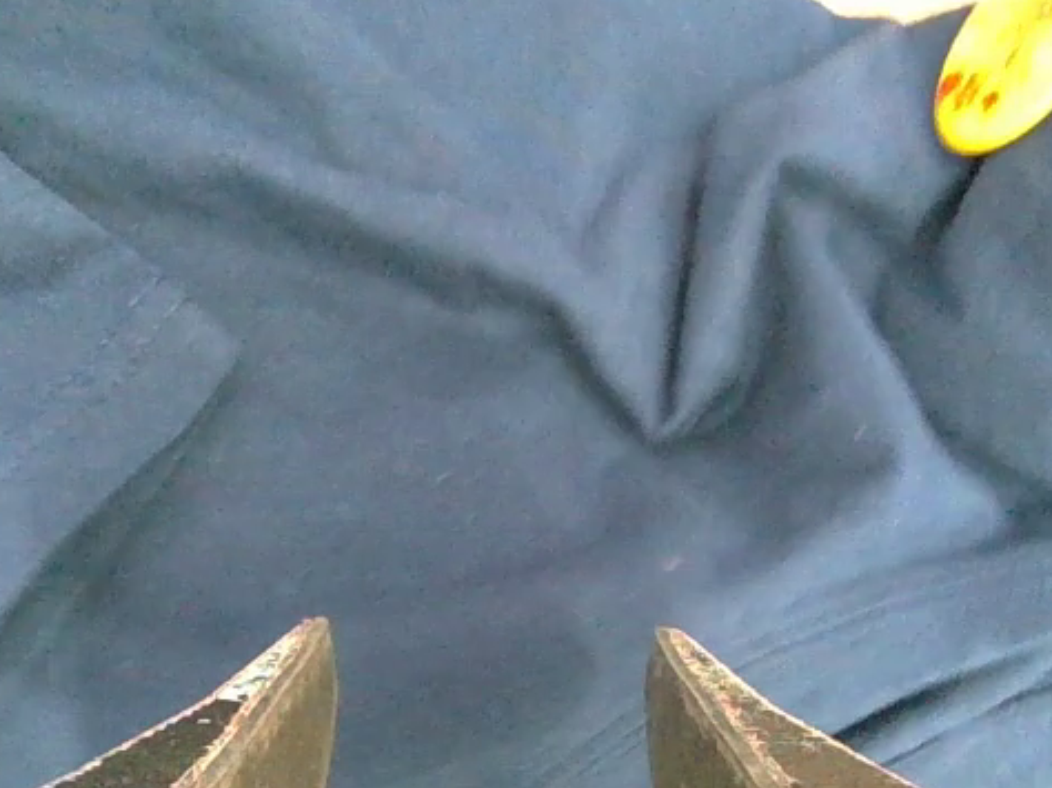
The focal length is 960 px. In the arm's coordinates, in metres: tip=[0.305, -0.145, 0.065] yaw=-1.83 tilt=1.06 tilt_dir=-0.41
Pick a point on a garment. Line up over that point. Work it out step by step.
Garment: pixel (429, 394)
Where the gripper would land: (430, 653)
Error right in the picture ≈ -0.001 m
Error up in the picture ≈ 0.055 m
Picture right, in the arm's axes = (cos(yaw), sin(yaw)) = (cos(-1.83), sin(-1.83)) = (-0.256, -0.967)
Picture up, in the arm's axes = (-sin(yaw), cos(yaw)) = (0.967, -0.256)
Move = error right · picture right + error up · picture up = -0.001 · (-0.256, -0.967) + 0.055 · (0.967, -0.256) = (0.053, -0.013) m
New position = tip + move = (0.305, -0.145) + (0.053, -0.013) = (0.358, -0.158) m
Length of the move = √(0.053² + (-0.013)²) = 0.055 m
Lined up before the move (within 0.02 m)? 0.055 ≥ 0.02, so no
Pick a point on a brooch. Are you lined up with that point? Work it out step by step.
Brooch: pixel (1024, 61)
Where the gripper would land: (430, 653)
Error right in the picture ≈ 0.116 m
Error up in the picture ≈ 0.127 m
Picture right, in the arm's axes = (cos(yaw), sin(yaw)) = (cos(-1.83), sin(-1.83)) = (-0.256, -0.967)
Picture up, in the arm's axes = (-sin(yaw), cos(yaw)) = (0.967, -0.256)
Move = error right · picture right + error up · picture up = 0.116 · (-0.256, -0.967) + 0.127 · (0.967, -0.256) = (0.093, -0.145) m
New position = tip + move = (0.305, -0.145) + (0.093, -0.145) = (0.398, -0.290) m
Length of the move = √(0.093² + (-0.145)²) = 0.172 m
Lined up (within 0.02 m)? 0.172 ≥ 0.02, so no
